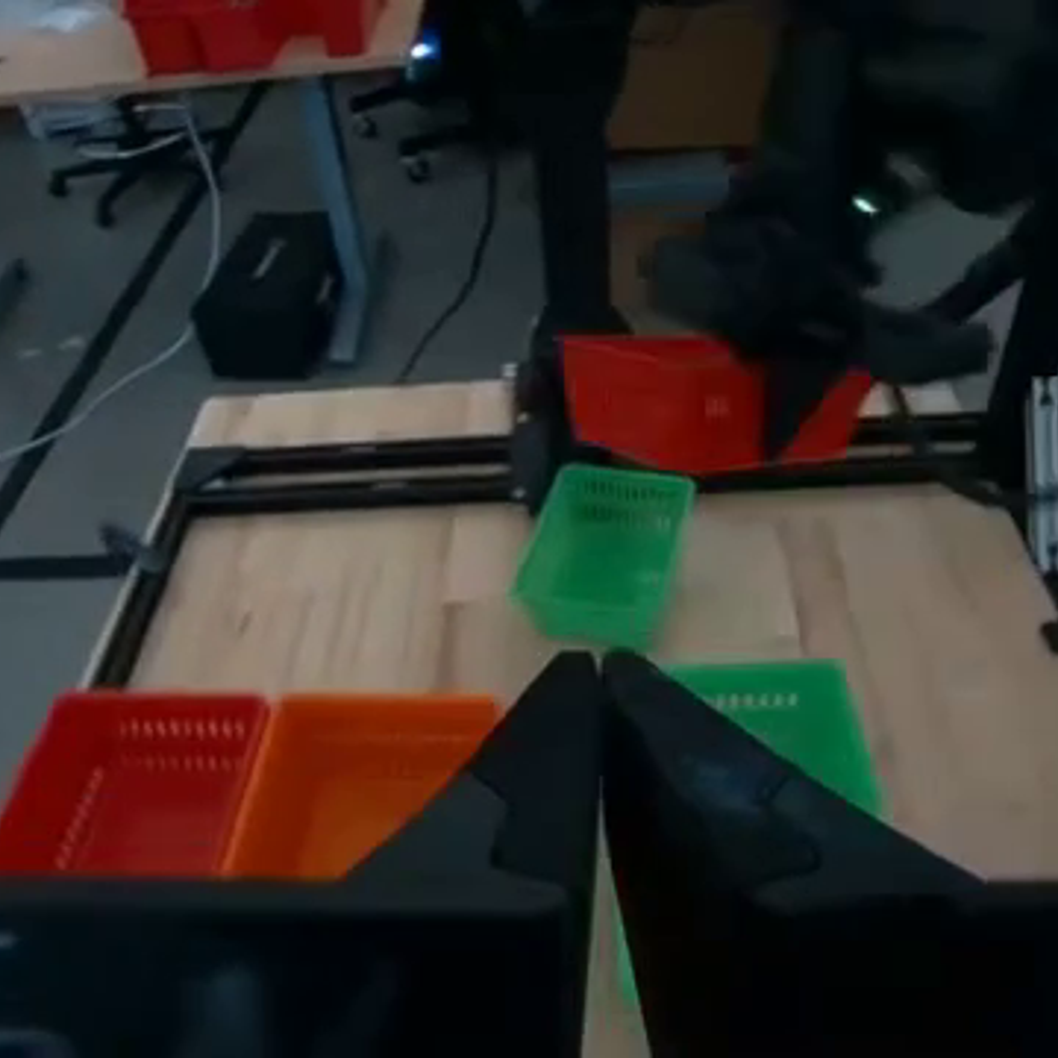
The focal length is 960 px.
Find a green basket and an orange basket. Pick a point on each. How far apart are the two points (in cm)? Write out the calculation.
Green basket: at (586, 530), depth ≈ 82.5 cm
Orange basket: at (362, 750), depth ≈ 46.7 cm
Offset across the image ≈ 17.3 cm
Depth offset = 82.5 − 46.7 = 35.8 cm
Total distance = √(offset across the image² + depth offset²) = √(17.3² + 35.8²) = 39.8 cm
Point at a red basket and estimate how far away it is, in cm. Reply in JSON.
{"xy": [665, 392], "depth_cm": 49.2}
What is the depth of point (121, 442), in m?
2.47
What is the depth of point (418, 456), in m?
0.91
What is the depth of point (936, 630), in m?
0.72
